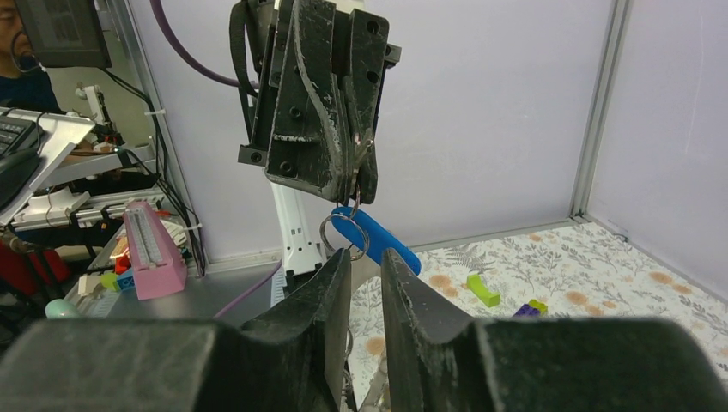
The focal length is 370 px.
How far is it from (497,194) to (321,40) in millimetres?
890

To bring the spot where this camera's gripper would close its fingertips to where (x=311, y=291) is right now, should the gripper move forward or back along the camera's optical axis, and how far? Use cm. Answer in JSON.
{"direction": "back", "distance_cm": 5.2}

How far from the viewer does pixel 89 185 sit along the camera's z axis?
1.321 m

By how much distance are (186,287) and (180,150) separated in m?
0.305

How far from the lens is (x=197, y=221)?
857mm

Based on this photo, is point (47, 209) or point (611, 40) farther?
point (47, 209)

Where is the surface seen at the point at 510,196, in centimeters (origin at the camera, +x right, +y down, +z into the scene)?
(38.8, -3.9, 100.8)

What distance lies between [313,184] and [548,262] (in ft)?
2.591

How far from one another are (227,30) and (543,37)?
26.81 inches

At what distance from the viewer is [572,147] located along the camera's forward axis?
97.8 cm

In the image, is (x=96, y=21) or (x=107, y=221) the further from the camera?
(x=107, y=221)

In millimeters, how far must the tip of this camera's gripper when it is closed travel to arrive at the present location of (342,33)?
125

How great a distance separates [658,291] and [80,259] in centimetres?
264.8

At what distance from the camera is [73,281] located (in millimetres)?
2048

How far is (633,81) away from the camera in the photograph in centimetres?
83.2

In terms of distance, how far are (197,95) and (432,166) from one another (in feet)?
1.798

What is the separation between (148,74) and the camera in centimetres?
70.4

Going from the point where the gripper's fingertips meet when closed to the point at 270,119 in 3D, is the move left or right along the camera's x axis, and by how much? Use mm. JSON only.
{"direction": "left", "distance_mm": 56}

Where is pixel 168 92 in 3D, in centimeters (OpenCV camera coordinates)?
(-39.6, -23.5, 73.3)

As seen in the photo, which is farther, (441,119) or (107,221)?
(107,221)

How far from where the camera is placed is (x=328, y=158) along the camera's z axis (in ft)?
0.515

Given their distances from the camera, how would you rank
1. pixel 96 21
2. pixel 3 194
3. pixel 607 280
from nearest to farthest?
pixel 3 194, pixel 96 21, pixel 607 280

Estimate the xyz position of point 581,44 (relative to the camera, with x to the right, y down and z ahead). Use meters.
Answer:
(0.500, -0.388, 0.858)

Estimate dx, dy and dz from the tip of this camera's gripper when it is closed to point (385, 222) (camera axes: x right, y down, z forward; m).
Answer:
(0.048, 0.014, 0.818)

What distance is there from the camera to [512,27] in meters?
0.811

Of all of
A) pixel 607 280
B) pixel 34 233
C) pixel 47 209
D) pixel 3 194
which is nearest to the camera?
pixel 3 194

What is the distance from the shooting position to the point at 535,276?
787 millimetres
